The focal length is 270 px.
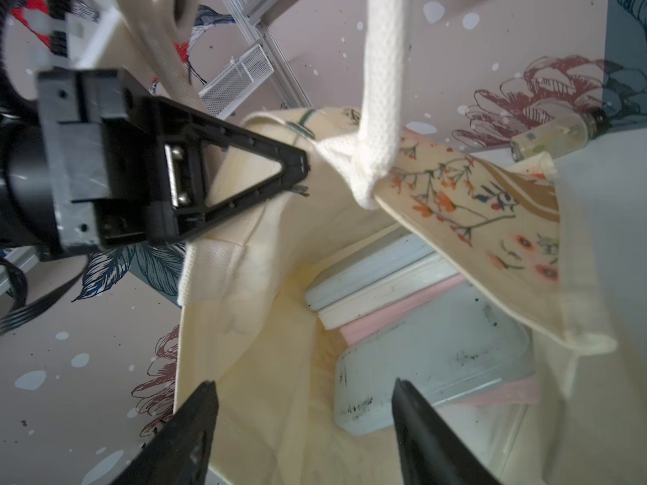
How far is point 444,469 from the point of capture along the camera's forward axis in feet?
0.216

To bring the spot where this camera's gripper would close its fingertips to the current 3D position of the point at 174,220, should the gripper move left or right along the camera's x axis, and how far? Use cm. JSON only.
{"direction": "left", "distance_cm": 6.6}

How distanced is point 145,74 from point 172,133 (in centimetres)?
4.8

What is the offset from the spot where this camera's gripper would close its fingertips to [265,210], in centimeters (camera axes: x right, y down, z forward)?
(-2.9, -6.7, 6.4)

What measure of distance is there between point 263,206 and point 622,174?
19.40 inches

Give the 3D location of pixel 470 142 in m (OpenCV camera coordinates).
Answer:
(0.307, -0.197, 0.596)

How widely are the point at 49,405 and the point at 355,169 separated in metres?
0.622

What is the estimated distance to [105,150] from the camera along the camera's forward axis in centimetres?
9.7

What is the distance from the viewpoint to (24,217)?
0.113 metres

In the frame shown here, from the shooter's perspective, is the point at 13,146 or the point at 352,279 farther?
the point at 352,279

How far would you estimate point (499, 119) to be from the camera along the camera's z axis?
1.775 ft

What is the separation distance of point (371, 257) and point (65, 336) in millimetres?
515

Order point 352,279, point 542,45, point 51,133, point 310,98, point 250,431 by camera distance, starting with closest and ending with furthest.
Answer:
1. point 51,133
2. point 250,431
3. point 352,279
4. point 542,45
5. point 310,98

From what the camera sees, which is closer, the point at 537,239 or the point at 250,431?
the point at 537,239

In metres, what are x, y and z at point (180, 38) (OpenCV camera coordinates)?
(-0.080, -0.106, 0.145)

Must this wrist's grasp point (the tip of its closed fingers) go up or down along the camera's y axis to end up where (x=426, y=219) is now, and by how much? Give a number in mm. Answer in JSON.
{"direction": "up", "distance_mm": 59}

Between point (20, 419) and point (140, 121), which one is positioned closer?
point (140, 121)

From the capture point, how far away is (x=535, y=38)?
17.25 inches

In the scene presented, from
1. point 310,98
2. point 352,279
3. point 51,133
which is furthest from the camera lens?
point 310,98

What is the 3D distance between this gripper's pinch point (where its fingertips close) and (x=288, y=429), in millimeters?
165

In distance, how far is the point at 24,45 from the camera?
37.0 cm

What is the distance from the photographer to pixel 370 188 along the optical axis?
10.9cm

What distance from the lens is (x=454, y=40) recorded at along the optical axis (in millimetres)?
486

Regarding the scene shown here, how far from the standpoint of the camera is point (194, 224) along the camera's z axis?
13.7 cm

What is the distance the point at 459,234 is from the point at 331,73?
0.626 metres

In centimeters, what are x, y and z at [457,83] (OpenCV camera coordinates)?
(25.0, -28.1, 53.1)

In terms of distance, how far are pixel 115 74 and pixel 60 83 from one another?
1.9 cm
